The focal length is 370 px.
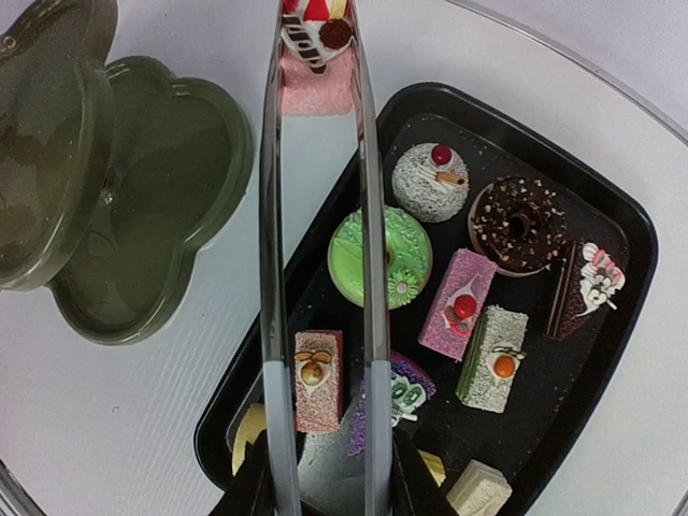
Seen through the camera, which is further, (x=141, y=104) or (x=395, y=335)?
(x=141, y=104)

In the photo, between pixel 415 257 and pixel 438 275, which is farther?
pixel 438 275

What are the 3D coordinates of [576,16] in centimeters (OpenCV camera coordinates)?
(20.7, -20.9, 22.4)

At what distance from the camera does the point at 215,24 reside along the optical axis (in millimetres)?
309

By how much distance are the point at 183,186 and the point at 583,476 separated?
40.6cm

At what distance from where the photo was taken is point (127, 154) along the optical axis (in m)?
0.30

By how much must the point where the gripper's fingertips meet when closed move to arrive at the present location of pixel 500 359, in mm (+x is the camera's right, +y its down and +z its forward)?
(98, 8, 106)

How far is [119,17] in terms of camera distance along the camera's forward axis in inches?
13.18

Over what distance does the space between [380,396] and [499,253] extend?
173 mm

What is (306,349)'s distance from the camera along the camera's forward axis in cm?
22.4

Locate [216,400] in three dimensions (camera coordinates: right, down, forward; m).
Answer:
(-0.084, 0.099, 0.238)

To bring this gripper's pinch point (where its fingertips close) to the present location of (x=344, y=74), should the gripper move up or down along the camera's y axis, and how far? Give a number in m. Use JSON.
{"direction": "up", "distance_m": 0.115}

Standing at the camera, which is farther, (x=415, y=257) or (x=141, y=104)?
(x=141, y=104)

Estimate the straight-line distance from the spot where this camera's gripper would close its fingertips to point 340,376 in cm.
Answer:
13.5

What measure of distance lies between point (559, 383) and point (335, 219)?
0.21m

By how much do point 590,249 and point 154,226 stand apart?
0.33 meters

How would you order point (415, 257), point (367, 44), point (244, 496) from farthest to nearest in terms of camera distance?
point (367, 44) → point (415, 257) → point (244, 496)

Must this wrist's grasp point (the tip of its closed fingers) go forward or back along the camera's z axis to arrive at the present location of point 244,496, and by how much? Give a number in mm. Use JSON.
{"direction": "back", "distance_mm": 29}

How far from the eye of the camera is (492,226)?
0.22 meters

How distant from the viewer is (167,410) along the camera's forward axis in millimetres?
266

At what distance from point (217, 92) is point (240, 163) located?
0.07 m

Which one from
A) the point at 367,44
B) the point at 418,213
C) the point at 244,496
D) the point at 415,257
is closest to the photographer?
the point at 244,496

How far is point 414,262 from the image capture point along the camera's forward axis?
22.4cm

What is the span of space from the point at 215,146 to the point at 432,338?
21.9cm

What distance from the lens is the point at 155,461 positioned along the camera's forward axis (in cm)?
26.2

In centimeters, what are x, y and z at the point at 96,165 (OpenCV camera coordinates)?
(-11.1, -4.3, 14.2)

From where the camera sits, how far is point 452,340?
0.701ft
